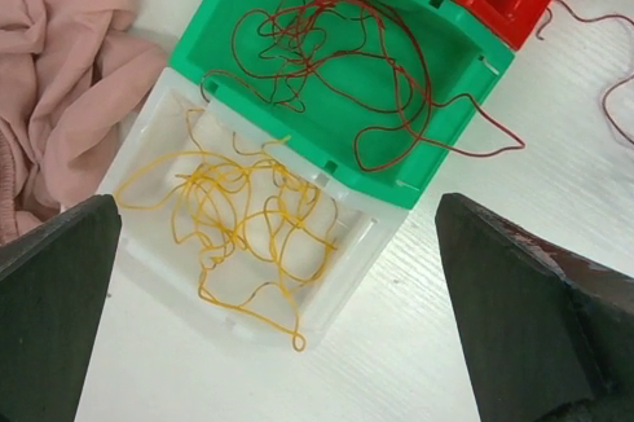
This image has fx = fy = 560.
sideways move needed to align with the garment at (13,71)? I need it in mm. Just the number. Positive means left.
201
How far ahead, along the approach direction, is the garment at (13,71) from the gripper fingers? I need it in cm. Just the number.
22.4
